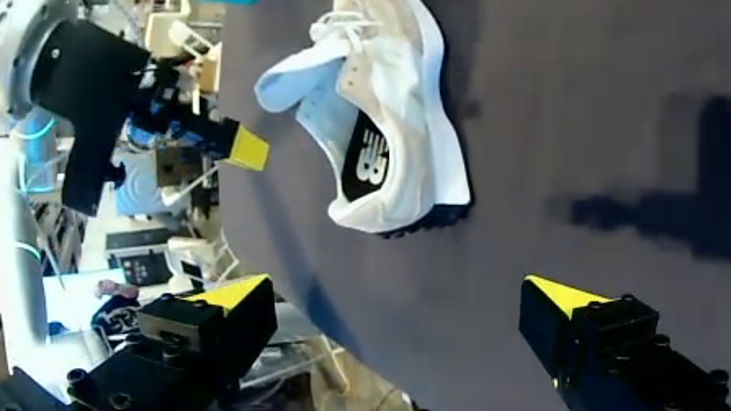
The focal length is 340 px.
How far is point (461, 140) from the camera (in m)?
0.325
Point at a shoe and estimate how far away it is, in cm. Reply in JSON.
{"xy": [385, 105], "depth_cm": 26.9}
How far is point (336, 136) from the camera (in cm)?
32.3
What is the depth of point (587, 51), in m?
0.232
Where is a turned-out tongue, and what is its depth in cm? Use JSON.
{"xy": [291, 74], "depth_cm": 26.7}
